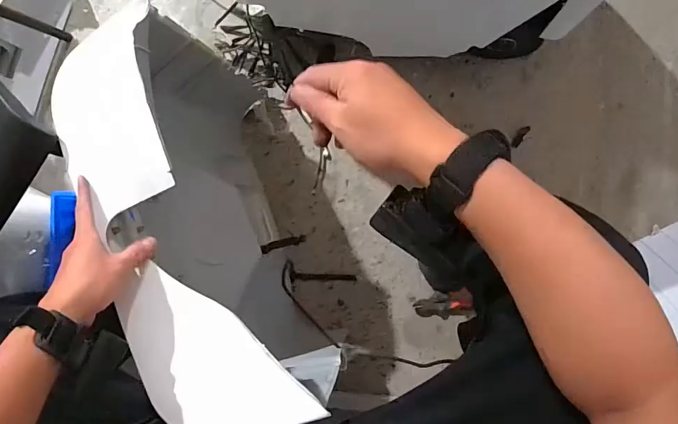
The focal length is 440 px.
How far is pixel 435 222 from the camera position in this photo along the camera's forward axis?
0.911 feet

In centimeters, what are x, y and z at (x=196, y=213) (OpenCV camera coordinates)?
(-20.1, 0.3, 59.5)

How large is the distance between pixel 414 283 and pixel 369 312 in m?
0.10

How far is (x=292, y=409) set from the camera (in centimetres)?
36.9

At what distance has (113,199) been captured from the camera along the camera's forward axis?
1.322ft

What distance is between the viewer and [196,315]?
15.52 inches

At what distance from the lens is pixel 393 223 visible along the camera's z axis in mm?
297

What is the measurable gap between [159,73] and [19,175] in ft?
0.80

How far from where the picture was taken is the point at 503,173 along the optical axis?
260mm

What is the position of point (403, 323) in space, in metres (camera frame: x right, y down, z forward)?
(0.125, 0.205, 0.788)

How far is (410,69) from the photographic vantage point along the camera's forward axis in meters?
0.79

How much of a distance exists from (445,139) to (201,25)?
0.73 m

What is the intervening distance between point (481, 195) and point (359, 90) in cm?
10.8

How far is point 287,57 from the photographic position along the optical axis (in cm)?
76.0

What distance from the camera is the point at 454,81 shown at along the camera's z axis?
2.628 feet

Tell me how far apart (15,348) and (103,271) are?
0.350 ft

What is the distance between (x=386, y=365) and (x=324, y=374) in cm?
29.7

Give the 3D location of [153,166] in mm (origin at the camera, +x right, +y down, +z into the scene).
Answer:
(-186, -45, 409)
